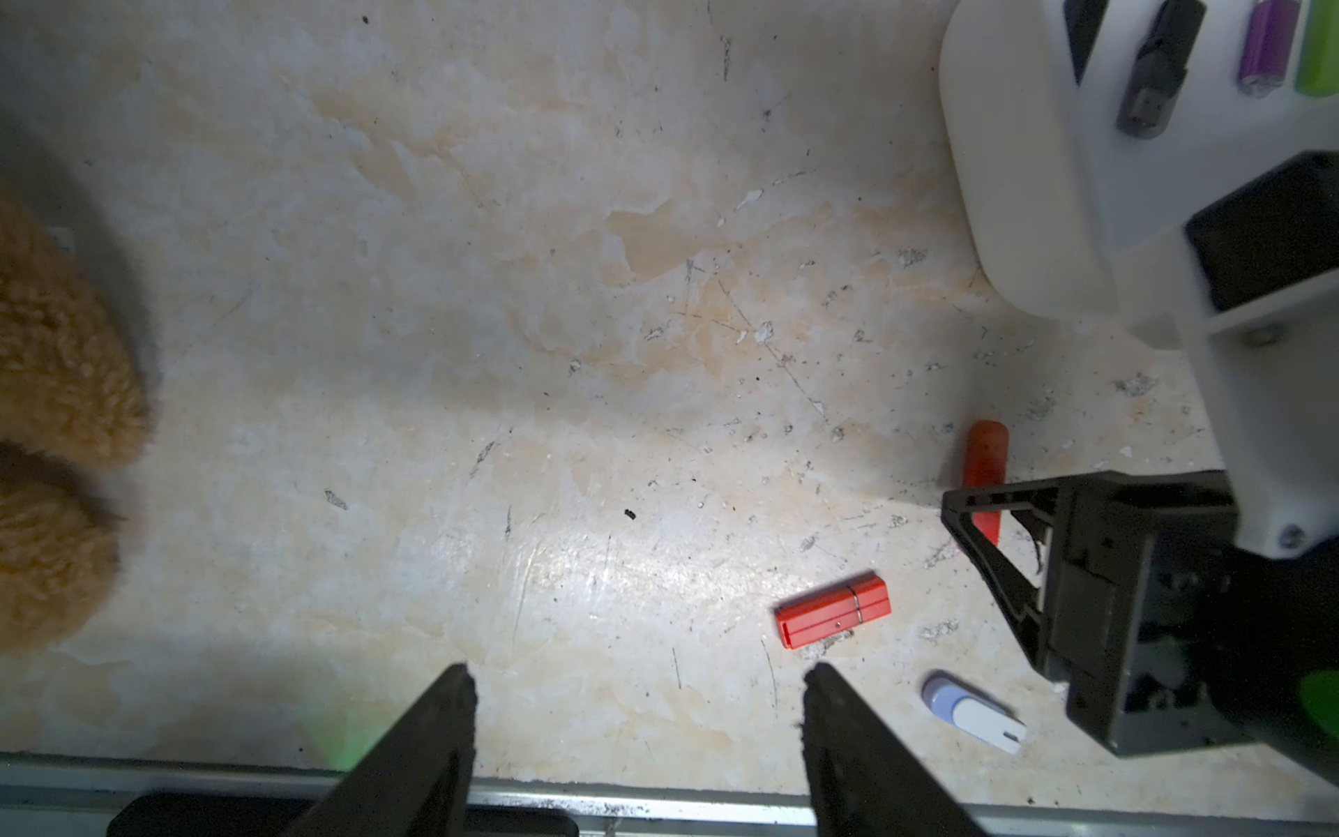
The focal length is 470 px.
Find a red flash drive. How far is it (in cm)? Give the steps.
Pixel: (839, 608)
Opposite edges: (779, 630), (887, 591)
Size in pixels = √((887 − 779)² + (630 − 591)²) = 115 px
Physical size ≈ 5.5 cm
Depth = focal length × physical size / size in pixels = 470 × 5.5 / 115 = 22.5 cm
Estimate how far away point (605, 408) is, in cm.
20.8
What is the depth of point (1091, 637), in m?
0.133
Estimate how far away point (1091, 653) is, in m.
0.133
